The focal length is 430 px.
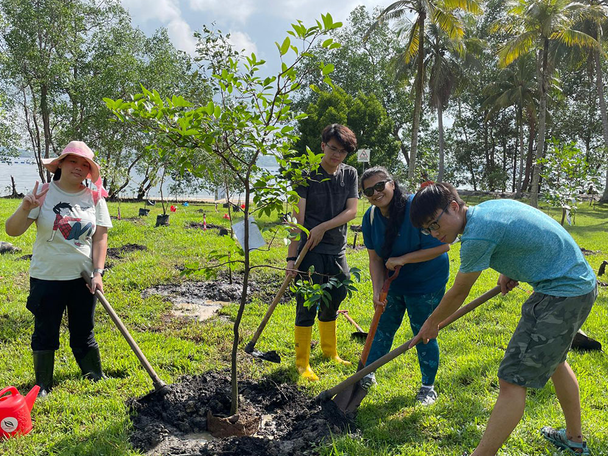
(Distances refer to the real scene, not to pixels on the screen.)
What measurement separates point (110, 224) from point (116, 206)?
14311 millimetres

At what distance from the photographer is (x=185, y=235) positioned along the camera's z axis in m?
9.53

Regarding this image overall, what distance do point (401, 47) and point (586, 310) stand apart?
2842 cm

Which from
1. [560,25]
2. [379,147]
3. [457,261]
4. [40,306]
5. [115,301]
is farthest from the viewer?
[379,147]

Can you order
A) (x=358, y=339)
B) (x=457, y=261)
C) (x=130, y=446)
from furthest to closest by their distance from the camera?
(x=457, y=261)
(x=358, y=339)
(x=130, y=446)

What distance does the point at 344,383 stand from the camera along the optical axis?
112 inches

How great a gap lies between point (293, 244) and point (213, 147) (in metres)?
1.25

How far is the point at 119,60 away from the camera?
2079 cm

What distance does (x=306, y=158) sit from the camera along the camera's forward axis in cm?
243

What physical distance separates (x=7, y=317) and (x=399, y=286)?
423cm

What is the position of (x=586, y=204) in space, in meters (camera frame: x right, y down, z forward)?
(15.33, -1.26, 23.31)

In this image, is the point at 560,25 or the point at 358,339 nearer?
the point at 358,339

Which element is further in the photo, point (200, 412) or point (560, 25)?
point (560, 25)

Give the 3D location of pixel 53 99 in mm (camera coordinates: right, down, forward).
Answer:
(-12941, -6633, 22270)

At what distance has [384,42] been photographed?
97.9ft

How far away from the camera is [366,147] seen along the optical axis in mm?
20500

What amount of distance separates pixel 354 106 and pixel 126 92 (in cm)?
1110

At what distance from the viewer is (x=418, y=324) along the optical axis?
123 inches

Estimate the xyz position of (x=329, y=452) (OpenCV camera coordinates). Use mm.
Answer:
(151, 1316, 2484)

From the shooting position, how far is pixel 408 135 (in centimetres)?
3262

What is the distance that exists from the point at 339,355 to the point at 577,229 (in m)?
12.7

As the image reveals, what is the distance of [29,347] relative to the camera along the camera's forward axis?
395 cm

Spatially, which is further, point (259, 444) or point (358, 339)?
point (358, 339)
